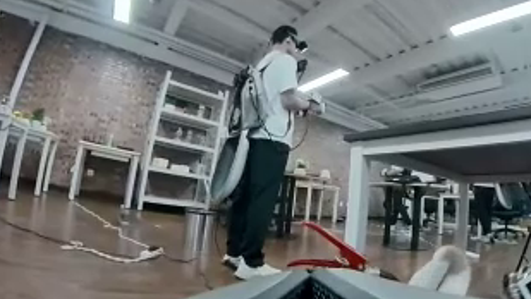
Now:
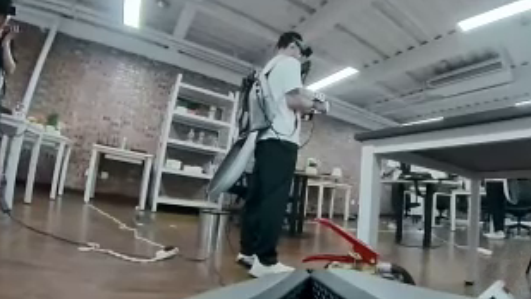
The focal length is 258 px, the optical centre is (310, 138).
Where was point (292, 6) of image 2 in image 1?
[285, 6]
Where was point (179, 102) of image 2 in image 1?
[168, 99]
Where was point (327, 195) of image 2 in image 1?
[315, 196]
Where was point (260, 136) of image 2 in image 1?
[251, 135]
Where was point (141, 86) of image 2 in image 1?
[130, 83]
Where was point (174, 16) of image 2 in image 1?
[165, 12]
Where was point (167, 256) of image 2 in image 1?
[152, 257]
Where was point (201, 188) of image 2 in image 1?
[189, 187]
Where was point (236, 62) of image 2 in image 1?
[226, 61]
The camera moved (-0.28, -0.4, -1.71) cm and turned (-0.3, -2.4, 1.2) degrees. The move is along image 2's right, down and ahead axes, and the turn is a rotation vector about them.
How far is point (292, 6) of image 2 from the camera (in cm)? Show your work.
Match in image 1: (285, 6)
Lens distortion: too large to triangulate
Estimated depth ≈ 336.7 cm
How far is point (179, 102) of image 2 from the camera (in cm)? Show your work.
Match in image 1: (168, 99)
Lens distortion: too large to triangulate
Estimated depth ≈ 388.9 cm
